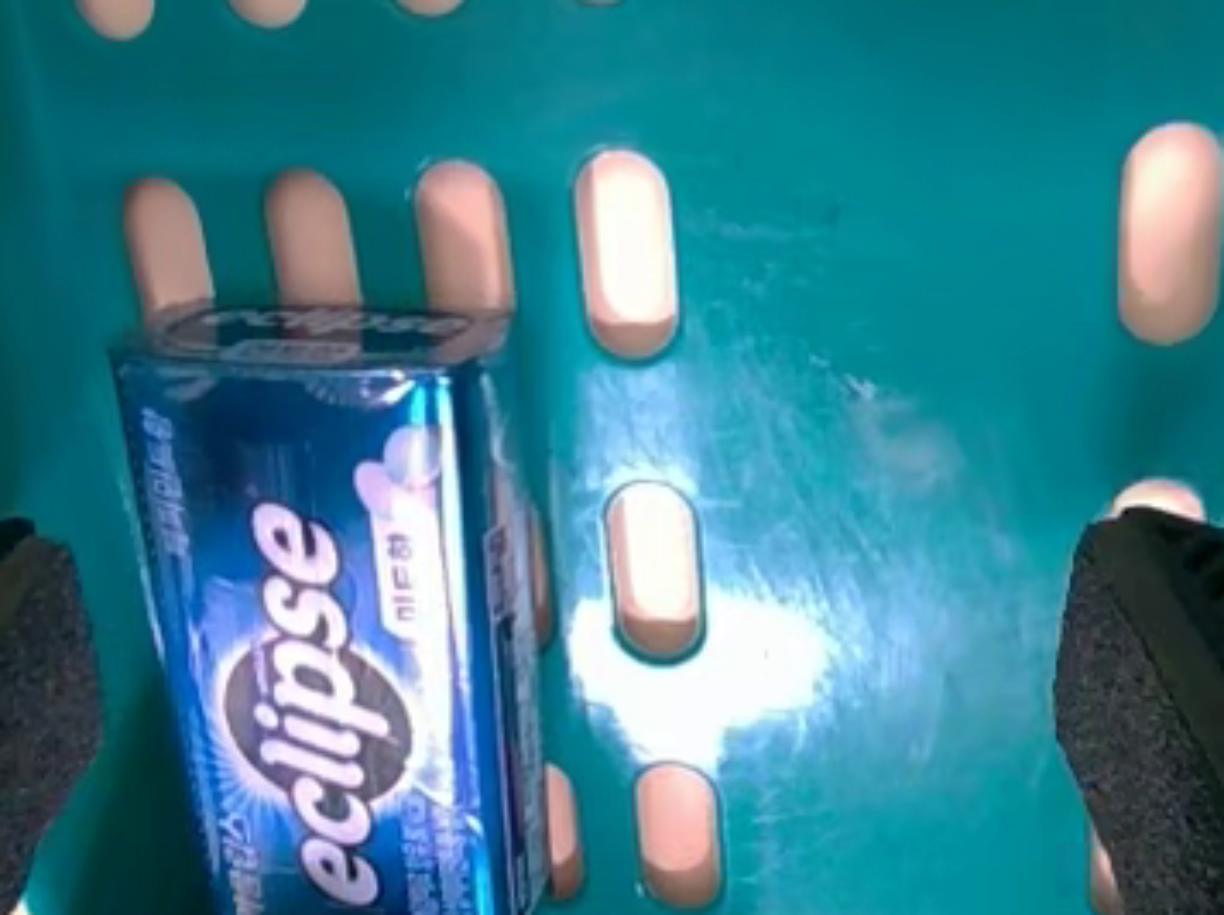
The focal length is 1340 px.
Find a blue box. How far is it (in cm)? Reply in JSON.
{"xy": [324, 474], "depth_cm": 13.3}
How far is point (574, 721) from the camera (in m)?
0.17
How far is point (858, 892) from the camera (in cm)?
16.9
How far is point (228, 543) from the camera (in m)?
0.14
